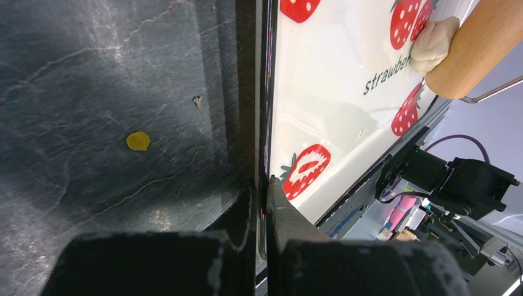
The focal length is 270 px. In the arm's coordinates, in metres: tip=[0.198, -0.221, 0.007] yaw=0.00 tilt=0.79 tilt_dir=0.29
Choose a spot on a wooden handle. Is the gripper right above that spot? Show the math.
Wooden handle: at (489, 34)
Where the gripper would land: (256, 177)
Offset right in the image ≈ 0.199 m
Offset up in the image ≈ 0.050 m
Image right, in the arm's axes = (cos(yaw), sin(yaw)) = (cos(0.00), sin(0.00)) = (1.000, 0.000)
Image up, in the arm's axes = (-sin(yaw), cos(yaw)) = (0.000, 1.000)
Move = offset right * image right + offset up * image up = 0.199 * (1.000, 0.000) + 0.050 * (0.000, 1.000) = (0.199, 0.050) m
Goal = tip + move = (0.198, -0.221) + (0.199, 0.050) = (0.397, -0.171) m
Distance to move = sqrt(0.199^2 + 0.050^2) = 0.205 m
Lined up (within 0.02 m)? 0.205 >= 0.02, so no
